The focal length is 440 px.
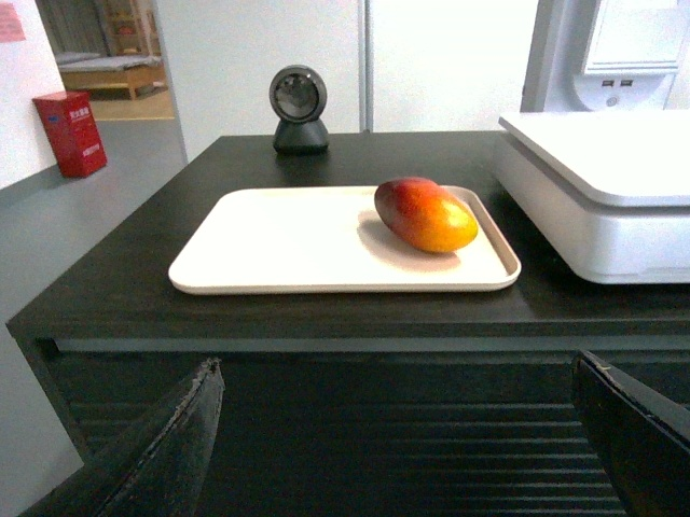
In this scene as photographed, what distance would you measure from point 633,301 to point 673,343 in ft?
0.133

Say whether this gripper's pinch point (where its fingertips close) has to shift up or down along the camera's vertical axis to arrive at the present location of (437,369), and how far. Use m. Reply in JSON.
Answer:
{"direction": "down", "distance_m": 0.057}

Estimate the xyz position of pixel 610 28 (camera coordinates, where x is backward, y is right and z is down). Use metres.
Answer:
(-0.523, 0.311, -0.291)

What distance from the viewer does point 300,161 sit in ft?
2.230

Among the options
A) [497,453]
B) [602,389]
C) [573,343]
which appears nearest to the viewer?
[602,389]

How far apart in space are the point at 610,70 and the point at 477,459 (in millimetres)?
502

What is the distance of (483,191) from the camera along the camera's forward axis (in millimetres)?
543

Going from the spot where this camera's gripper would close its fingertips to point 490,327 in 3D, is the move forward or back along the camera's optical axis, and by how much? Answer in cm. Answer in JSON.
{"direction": "forward", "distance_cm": 22.3}

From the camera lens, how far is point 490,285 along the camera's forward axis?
347mm

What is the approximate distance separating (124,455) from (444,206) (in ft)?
1.105

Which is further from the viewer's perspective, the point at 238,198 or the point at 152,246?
the point at 238,198

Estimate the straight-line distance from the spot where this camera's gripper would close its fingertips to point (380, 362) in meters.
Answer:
0.241

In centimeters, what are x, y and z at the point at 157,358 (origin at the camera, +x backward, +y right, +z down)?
(-34.8, -15.8, 7.3)

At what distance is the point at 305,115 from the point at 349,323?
47.3cm

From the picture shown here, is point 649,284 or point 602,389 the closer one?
point 602,389

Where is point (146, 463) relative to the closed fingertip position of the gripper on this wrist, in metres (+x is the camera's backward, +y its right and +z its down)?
(0.028, -0.043, 0.010)

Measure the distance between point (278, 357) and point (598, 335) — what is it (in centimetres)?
24.1

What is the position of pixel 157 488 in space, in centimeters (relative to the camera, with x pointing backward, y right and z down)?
(-6.5, -3.0, 3.3)

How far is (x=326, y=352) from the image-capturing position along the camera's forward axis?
33.7cm

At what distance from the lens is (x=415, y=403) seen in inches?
13.84

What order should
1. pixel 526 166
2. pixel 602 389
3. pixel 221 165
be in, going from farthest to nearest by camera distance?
pixel 221 165, pixel 526 166, pixel 602 389

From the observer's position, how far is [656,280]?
0.323 meters

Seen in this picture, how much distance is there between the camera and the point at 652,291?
0.344 meters

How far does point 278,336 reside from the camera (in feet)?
1.089

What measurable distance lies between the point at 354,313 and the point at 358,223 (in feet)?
0.515

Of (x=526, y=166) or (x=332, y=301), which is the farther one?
(x=526, y=166)

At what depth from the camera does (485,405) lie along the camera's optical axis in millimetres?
353
